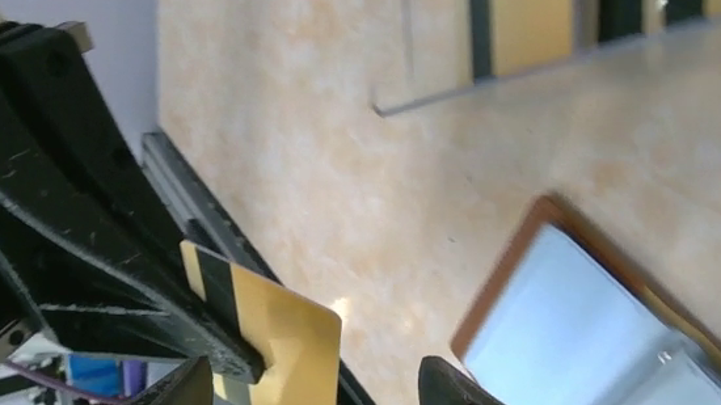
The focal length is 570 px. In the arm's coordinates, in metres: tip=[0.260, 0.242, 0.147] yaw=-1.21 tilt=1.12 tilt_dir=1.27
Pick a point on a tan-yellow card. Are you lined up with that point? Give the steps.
Tan-yellow card: at (290, 327)
Spot straight below the gripper: (606, 295)
Gap right in the picture ≈ -0.018 m
Gap up in the picture ≈ 0.005 m (measured parallel to the ground, though from here the point appears below the landing spot)
Picture right, in the arm's axes = (cos(yaw), sin(yaw)) = (cos(-1.21), sin(-1.21)) = (0.353, -0.936)
Picture up, in the arm's axes = (-sin(yaw), cos(yaw)) = (0.936, 0.353)
Move = gap right × picture right + gap up × picture up = -0.018 × (0.353, -0.936) + 0.005 × (0.936, 0.353) = (-0.002, 0.019) m
New position = tip + move = (0.260, 0.242) + (-0.002, 0.019) = (0.258, 0.261) m
Distance to move = √((-0.002)² + 0.019²) = 0.019 m
Lined up (within 0.02 m)? 0.019 < 0.02, so yes
